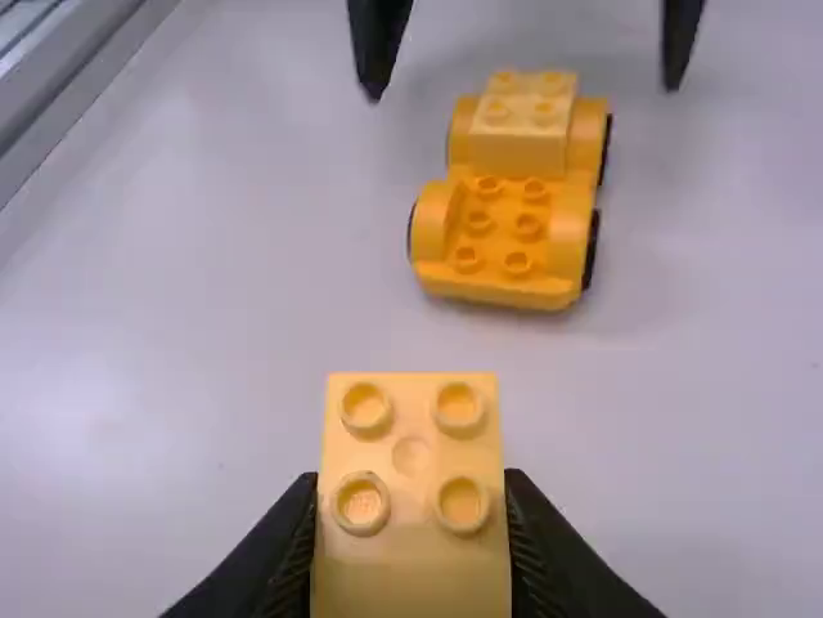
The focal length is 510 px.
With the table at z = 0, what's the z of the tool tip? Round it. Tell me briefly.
The drop is 5 centimeters.

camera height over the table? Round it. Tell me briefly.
The camera is at 15 centimeters.

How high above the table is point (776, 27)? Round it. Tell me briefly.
Its height is 0 centimeters.

